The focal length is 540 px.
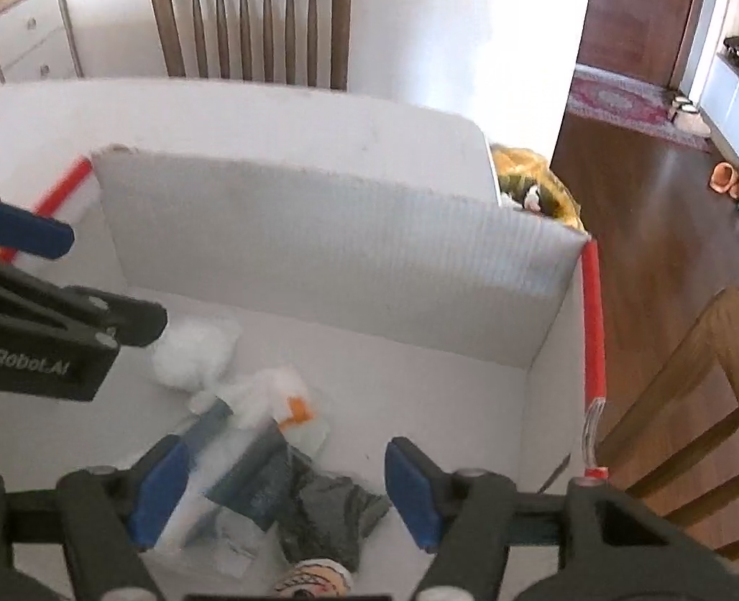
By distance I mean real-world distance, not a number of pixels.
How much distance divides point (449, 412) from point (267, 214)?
148mm

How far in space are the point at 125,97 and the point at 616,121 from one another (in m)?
2.270

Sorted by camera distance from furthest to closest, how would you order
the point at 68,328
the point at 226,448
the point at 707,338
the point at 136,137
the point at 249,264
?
the point at 136,137, the point at 707,338, the point at 249,264, the point at 226,448, the point at 68,328

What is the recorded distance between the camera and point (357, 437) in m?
0.280

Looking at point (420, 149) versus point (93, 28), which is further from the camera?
point (93, 28)

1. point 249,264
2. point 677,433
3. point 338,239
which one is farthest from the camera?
point 677,433

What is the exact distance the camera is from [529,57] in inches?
44.30

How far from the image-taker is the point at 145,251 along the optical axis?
0.315m

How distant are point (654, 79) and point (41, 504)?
322.7 cm

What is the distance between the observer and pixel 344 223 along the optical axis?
0.898ft

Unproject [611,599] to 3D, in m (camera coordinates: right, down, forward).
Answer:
(0.032, 0.036, 0.055)

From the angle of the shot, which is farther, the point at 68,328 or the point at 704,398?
the point at 704,398

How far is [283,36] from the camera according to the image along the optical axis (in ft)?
3.627

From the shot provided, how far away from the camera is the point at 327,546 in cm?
21.6

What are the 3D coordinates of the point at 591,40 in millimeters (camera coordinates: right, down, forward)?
(1218, -1365, 2433)

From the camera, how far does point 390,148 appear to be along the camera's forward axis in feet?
1.570

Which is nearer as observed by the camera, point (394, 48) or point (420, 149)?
point (420, 149)

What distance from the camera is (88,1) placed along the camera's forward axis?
1090 mm

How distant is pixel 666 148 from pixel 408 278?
2.401 m

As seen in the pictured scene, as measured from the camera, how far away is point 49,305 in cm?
12.6

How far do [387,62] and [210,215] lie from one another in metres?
1.047

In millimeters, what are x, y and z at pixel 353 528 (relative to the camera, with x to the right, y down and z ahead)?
(-5, 102, 227)

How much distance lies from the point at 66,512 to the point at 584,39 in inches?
118.43
